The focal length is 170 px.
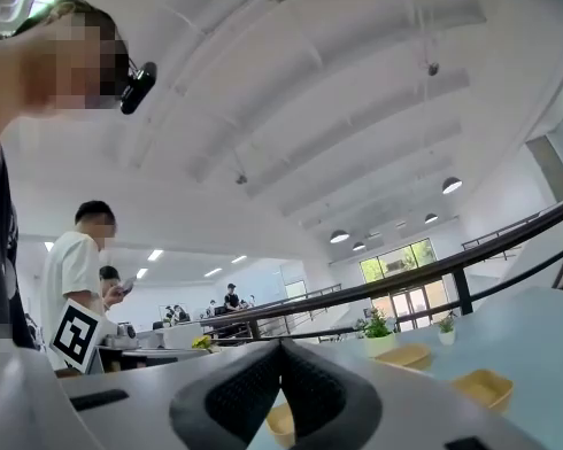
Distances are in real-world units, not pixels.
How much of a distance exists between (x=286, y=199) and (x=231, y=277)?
3.372 meters

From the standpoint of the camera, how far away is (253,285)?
558.2 cm

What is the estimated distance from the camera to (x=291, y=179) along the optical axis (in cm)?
419.2

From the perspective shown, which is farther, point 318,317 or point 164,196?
point 318,317

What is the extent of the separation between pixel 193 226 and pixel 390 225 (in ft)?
20.254

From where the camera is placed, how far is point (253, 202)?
4576mm

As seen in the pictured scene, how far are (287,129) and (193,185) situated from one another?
6.653 feet

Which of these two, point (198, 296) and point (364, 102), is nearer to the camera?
point (364, 102)

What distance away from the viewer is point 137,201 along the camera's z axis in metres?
2.380

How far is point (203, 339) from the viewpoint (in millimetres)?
994

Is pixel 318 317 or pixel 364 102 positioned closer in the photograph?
pixel 364 102

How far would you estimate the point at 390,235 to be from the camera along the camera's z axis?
18.781 feet

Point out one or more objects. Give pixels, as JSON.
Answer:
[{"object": "containers", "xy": [279, 421]}]

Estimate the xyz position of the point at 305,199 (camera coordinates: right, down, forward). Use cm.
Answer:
(66.3, -73.9, 494.3)

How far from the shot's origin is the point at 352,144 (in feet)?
11.545

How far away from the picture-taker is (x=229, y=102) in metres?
2.218

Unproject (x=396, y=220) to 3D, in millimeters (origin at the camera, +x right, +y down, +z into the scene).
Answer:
(4043, -254, 5508)

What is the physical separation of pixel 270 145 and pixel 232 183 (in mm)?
1169
